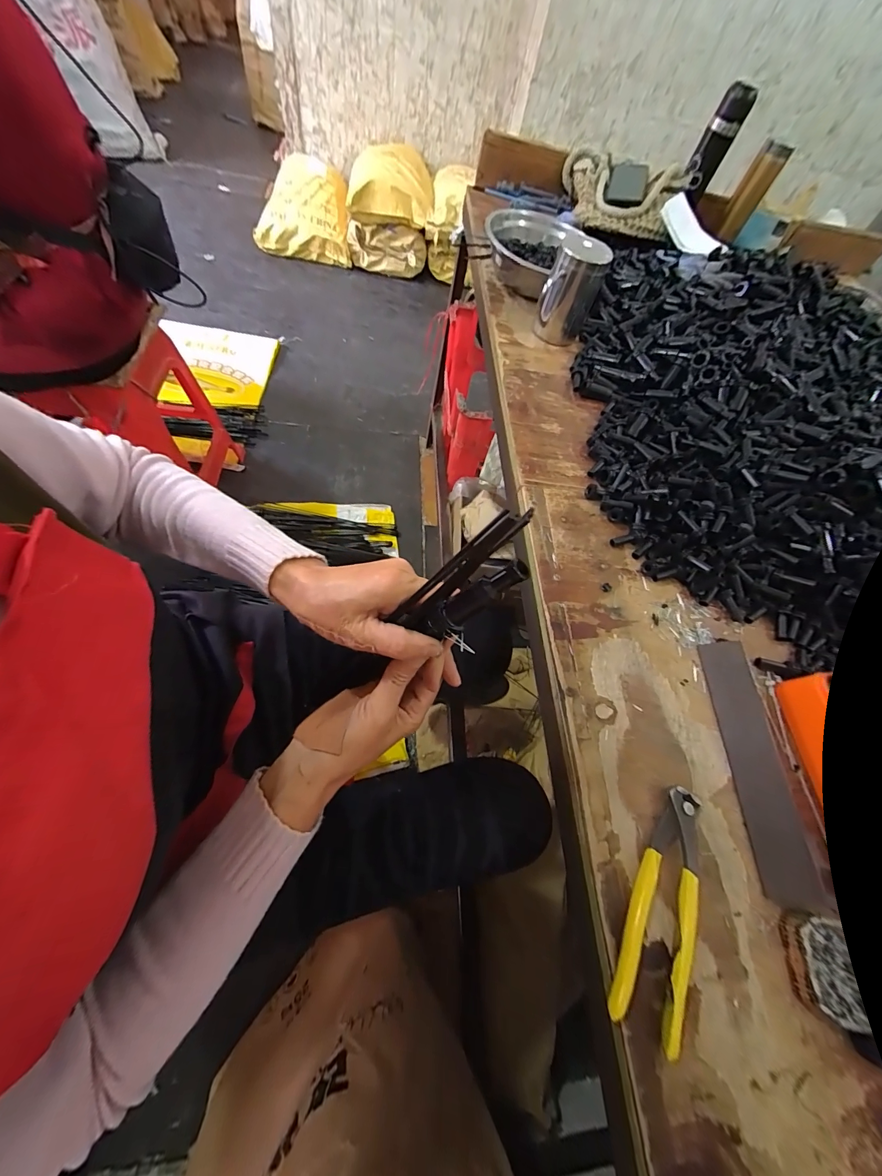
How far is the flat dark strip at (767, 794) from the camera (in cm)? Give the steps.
Opposite edges: (708, 643), (805, 913)
Physical size across the view ≈ 27.1 cm
Size in pixels = √((805 − 708)² + (913 − 643)²) = 287 px
Focal length ≈ 370 px
Distance from the camera = focal length × physical size ÷ size in pixels = 370 × 27.1 ÷ 287 = 34.9 cm
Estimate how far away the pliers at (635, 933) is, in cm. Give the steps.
Opposite edges: (699, 805), (664, 1056)
Physical size across the view ≈ 19.6 cm
Size in pixels = √((699 − 664)² + (1056 − 805)²) = 253 px
Distance from the camera = focal length × physical size ÷ size in pixels = 370 × 19.6 ÷ 253 = 28.7 cm
